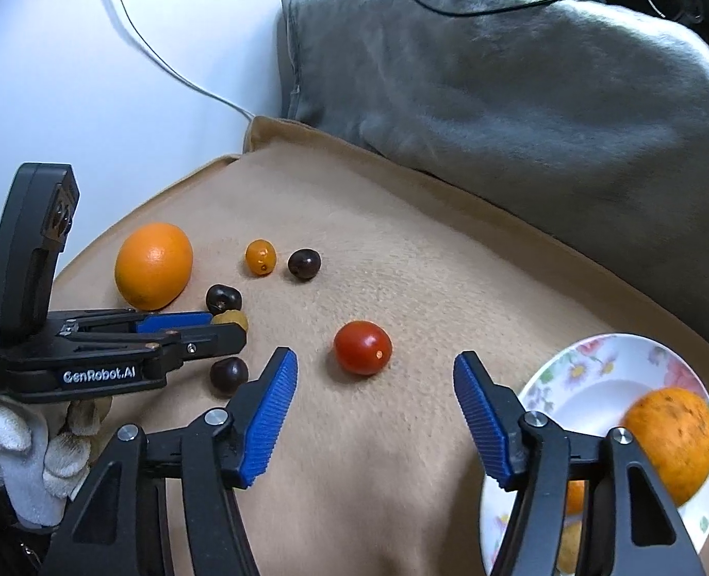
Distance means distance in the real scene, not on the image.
Measured point to point, point (x=302, y=321) and point (x=180, y=52) are 13 inches apart.
The 3D distance between point (x=569, y=122) and point (x=419, y=461) comes to 8 inches.
The distance between the lens and point (x=180, y=52) is 9 inches.
Between point (x=126, y=346) and point (x=302, y=321), the one closer to the camera is point (x=126, y=346).
